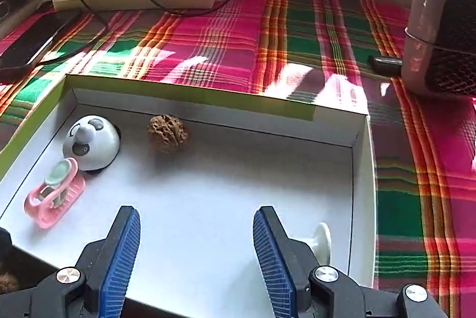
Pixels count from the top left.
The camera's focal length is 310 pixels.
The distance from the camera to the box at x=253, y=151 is 21.9 cm.
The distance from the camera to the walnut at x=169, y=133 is 20.9 cm.
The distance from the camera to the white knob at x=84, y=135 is 21.4 cm.
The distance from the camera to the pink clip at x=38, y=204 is 17.9 cm.
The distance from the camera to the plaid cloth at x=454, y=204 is 16.8 cm.
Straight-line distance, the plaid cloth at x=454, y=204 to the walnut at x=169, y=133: 22.0 cm.
